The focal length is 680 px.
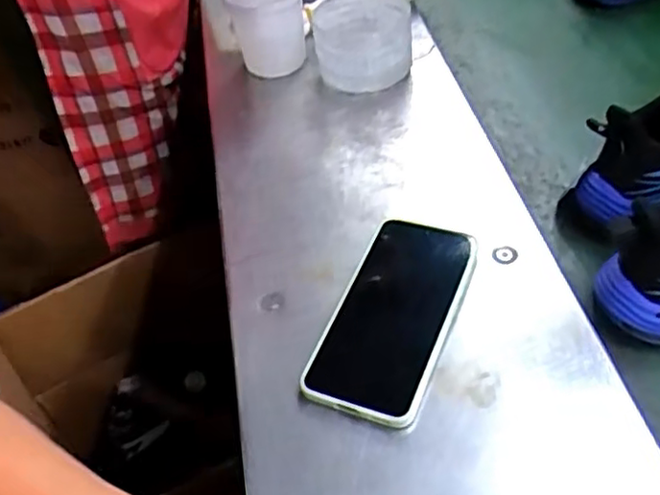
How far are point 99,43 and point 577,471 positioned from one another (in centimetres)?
64.3

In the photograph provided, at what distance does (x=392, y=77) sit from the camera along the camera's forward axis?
662 millimetres

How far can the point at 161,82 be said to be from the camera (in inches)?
33.39

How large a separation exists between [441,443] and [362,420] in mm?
50

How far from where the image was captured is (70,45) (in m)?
0.72

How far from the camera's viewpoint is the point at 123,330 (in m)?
0.94

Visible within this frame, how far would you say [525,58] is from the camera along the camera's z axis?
2.341 ft

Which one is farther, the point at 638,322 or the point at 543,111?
the point at 543,111

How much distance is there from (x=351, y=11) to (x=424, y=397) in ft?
1.37

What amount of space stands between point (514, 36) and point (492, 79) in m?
0.09

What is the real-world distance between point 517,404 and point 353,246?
6.73 inches

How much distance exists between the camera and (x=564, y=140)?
599 millimetres

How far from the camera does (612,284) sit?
1.527ft

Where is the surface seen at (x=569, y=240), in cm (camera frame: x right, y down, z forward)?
(18.5, -0.5, 53.7)

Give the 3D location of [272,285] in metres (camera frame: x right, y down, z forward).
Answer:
(-0.043, 0.029, 0.513)

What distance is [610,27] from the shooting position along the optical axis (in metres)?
0.76

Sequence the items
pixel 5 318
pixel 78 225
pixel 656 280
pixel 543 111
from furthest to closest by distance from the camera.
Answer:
pixel 78 225 → pixel 5 318 → pixel 543 111 → pixel 656 280

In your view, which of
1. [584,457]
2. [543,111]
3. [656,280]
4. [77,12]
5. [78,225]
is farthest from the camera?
[78,225]

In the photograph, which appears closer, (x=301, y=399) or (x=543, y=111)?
(x=301, y=399)

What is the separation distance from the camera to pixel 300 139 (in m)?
0.62

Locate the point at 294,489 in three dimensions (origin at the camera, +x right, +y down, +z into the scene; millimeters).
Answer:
(-21, 145, 404)

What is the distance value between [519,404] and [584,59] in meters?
0.43

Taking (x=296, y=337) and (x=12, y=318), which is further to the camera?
(x=12, y=318)
